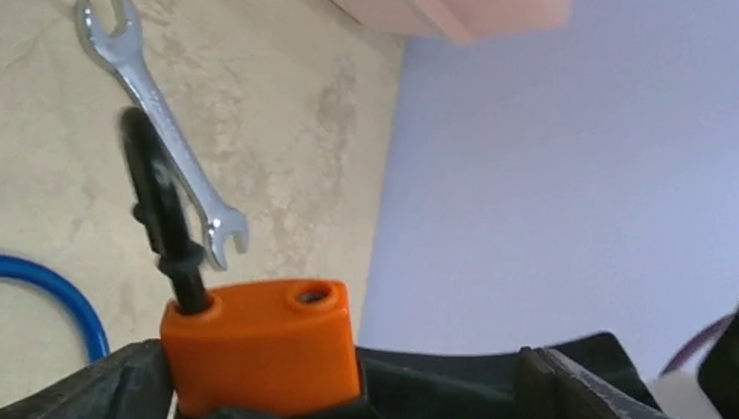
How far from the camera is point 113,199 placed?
40.8 cm

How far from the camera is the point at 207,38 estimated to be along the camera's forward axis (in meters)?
0.479

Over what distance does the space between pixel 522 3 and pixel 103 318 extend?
418mm

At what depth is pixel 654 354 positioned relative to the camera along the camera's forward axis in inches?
26.90

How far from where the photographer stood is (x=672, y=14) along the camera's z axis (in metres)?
0.761

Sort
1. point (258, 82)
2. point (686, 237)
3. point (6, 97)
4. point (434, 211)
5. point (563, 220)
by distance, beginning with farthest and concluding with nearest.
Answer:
1. point (434, 211)
2. point (563, 220)
3. point (686, 237)
4. point (258, 82)
5. point (6, 97)

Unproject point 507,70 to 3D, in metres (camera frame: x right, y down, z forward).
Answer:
(0.172, -0.172, 0.824)

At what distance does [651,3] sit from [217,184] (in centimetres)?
56.8

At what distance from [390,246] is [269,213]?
28.4 cm

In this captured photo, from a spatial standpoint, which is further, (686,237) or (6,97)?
(686,237)

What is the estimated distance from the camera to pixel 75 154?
1.246 ft

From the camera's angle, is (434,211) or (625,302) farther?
(434,211)

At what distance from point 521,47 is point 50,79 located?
0.603 m

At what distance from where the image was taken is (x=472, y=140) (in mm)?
820

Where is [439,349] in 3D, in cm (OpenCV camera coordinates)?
(8.4, 16.9, 77.5)

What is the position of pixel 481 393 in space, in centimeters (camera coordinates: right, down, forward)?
(3.1, 5.2, 17.9)

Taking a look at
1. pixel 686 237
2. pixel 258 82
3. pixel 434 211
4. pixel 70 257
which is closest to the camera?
pixel 70 257

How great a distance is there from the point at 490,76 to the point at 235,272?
1.482 ft

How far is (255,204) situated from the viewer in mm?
552

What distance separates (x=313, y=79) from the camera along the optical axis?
2.042 feet

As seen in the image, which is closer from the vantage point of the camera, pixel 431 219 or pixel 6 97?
pixel 6 97

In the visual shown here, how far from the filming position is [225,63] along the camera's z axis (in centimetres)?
50.1

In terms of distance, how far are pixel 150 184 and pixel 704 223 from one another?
697mm
